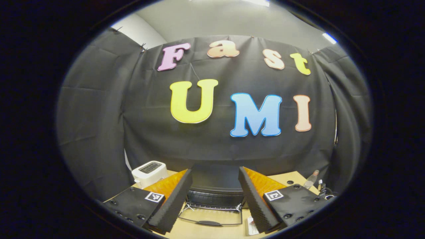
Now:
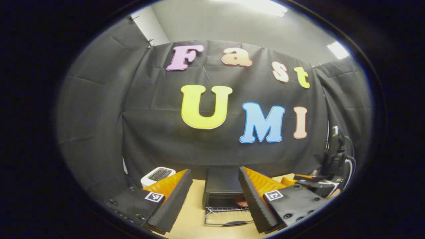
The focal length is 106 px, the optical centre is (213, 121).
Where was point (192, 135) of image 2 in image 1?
[183, 130]
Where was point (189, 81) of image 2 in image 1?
[177, 78]
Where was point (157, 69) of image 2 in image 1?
[150, 70]
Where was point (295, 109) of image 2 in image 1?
[295, 97]
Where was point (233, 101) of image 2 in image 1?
[221, 94]
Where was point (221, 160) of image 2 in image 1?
[212, 155]
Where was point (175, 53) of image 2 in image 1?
[164, 54]
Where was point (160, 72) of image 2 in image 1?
[153, 73]
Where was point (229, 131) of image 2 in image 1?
[219, 124]
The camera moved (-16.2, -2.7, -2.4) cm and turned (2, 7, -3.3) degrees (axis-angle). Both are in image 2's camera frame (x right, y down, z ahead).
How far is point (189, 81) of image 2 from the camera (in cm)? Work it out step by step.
Same point in image 1: (177, 78)
Lens distortion: too large to triangulate
Depth ≈ 73.4 cm
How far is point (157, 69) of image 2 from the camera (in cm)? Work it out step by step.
Same point in image 1: (150, 70)
Lens distortion: too large to triangulate
Depth ≈ 72.8 cm
